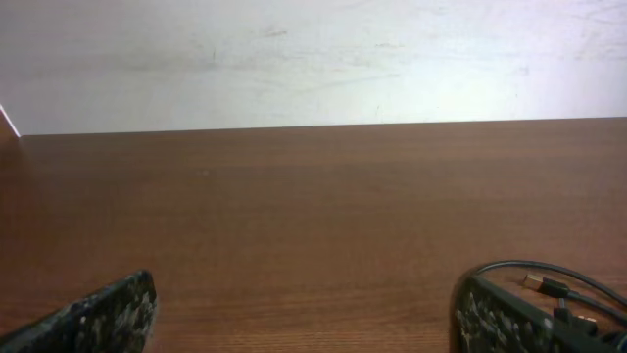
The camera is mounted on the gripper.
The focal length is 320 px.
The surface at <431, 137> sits 568 mm from the camera.
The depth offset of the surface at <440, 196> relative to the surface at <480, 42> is -133 mm.
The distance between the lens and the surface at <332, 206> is 407 mm.
